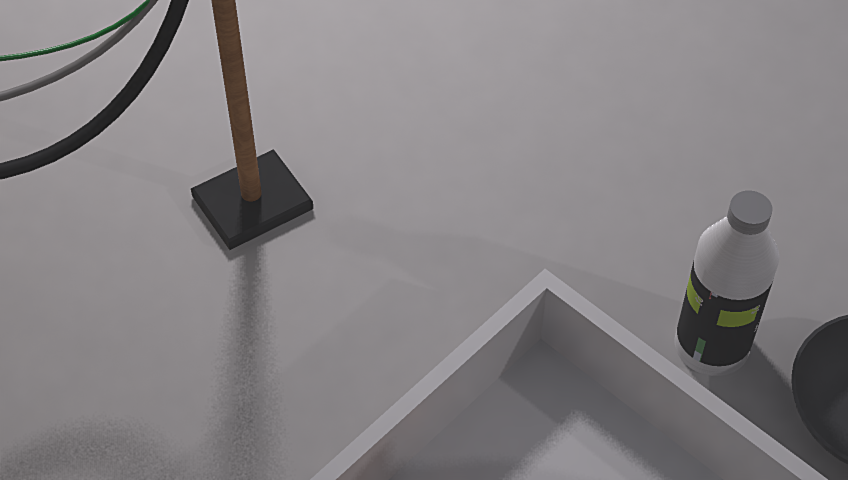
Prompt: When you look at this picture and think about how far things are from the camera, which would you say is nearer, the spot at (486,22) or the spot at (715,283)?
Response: the spot at (715,283)

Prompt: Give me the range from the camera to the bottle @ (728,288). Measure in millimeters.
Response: 1117 millimeters

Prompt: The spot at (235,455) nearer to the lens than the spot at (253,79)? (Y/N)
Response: Y

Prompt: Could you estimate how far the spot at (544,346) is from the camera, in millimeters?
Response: 1225 millimeters

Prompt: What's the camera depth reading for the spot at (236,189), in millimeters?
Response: 1305 millimeters

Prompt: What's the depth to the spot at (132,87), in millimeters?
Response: 1124 millimeters

